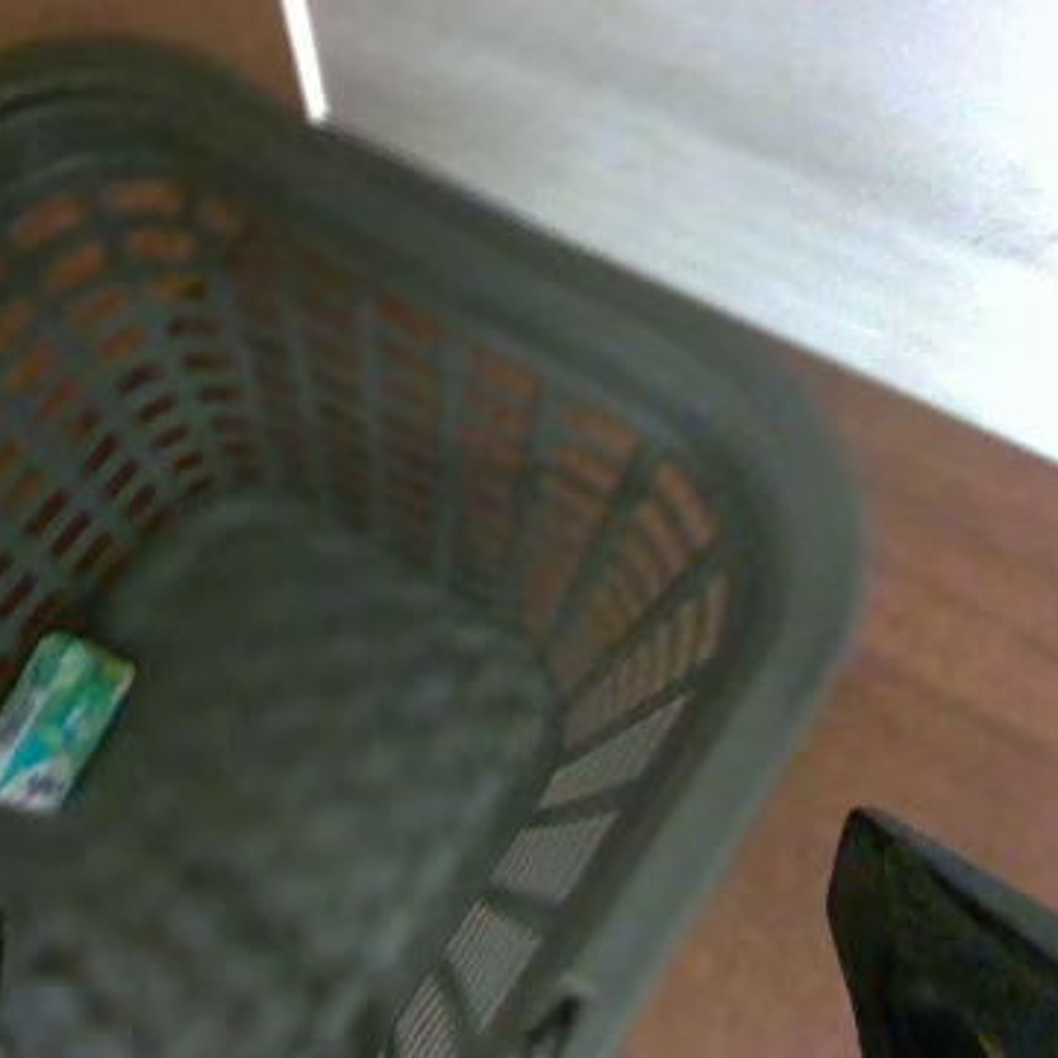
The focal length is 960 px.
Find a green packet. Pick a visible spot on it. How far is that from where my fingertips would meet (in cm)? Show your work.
Where the fingertips would meet: pixel (405, 868), depth ≈ 9.5 cm
Green packet: pixel (19, 774), depth ≈ 41.5 cm
Ahead = object depth - fingertip depth = 41.5 - 9.5 = 32.0 cm
Right of the fingertips ≈ -17.2 cm
Down from the fingertips ≈ 7.3 cm
Straight-line distance = √(ahead² + right² + down²) = √(32.0² + (-17.2)² + 7.3²) = 37.1 cm
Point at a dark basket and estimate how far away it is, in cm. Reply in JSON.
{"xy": [124, 312], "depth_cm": 36.3}
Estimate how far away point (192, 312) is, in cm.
37.0
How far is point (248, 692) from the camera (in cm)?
46.9
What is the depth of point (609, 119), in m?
0.511
